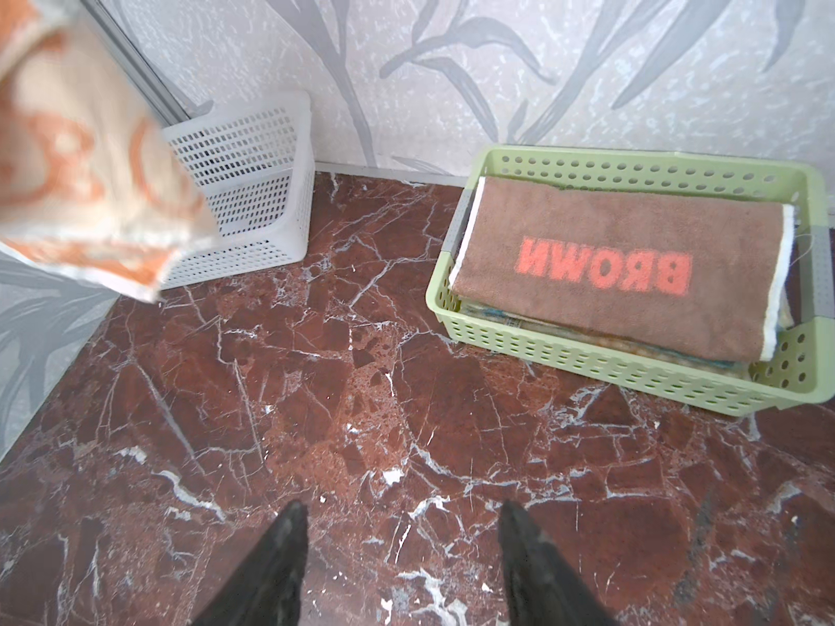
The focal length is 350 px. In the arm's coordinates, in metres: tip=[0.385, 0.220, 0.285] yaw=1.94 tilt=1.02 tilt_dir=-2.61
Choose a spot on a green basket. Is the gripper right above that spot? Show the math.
Green basket: at (799, 379)
Spot straight below the gripper: (473, 529)
Error right in the picture ≈ 0.248 m
Error up in the picture ≈ 0.085 m
Picture right, in the arm's axes = (cos(yaw), sin(yaw)) = (cos(1.94), sin(1.94)) = (-0.361, 0.933)
Picture up, in the arm's axes = (-sin(yaw), cos(yaw)) = (-0.933, -0.361)
Move = error right * picture right + error up * picture up = 0.248 * (-0.361, 0.933) + 0.085 * (-0.933, -0.361) = (-0.169, 0.201) m
Goal = tip + move = (0.385, 0.220) + (-0.169, 0.201) = (0.216, 0.421) m
Distance to move = sqrt((-0.169)^2 + 0.201^2) = 0.263 m
Lined up (within 0.02 m)? 0.263 >= 0.02, so no
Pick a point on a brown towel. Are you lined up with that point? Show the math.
Brown towel: at (653, 268)
Spot straight below the gripper: (473, 529)
Error right in the picture ≈ 0.188 m
Error up in the picture ≈ 0.189 m
Picture right, in the arm's axes = (cos(yaw), sin(yaw)) = (cos(1.94), sin(1.94)) = (-0.361, 0.933)
Picture up, in the arm's axes = (-sin(yaw), cos(yaw)) = (-0.933, -0.361)
Move = error right * picture right + error up * picture up = 0.188 * (-0.361, 0.933) + 0.189 * (-0.933, -0.361) = (-0.244, 0.107) m
Goal = tip + move = (0.385, 0.220) + (-0.244, 0.107) = (0.141, 0.327) m
Distance to move = sqrt((-0.244)^2 + 0.107^2) = 0.266 m
Lined up (within 0.02 m)? 0.266 >= 0.02, so no
